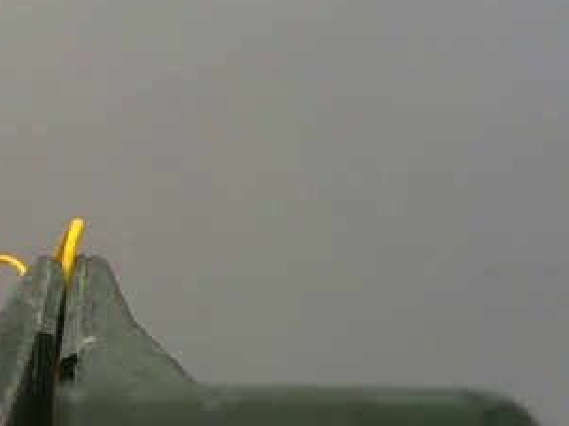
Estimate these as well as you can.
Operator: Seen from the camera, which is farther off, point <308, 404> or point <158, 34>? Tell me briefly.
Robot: Between point <308, 404> and point <158, 34>, the object deeper in the scene is point <158, 34>.
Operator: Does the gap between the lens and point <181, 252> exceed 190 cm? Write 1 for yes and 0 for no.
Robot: 0
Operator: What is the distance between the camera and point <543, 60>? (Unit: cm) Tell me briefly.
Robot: In this image, the depth of point <543, 60> is roughly 69.2 cm.
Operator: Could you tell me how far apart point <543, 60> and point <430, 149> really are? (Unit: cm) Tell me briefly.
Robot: The straight-line distance between point <543, 60> and point <430, 149> is 10.9 cm.
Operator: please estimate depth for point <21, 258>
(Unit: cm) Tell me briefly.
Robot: The camera sees point <21, 258> at a depth of 78.4 cm.
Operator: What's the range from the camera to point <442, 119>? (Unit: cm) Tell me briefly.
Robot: From the lens, point <442, 119> is about 71.6 cm away.
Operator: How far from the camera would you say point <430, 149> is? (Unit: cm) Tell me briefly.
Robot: The distance from the camera to point <430, 149> is 72.7 cm.
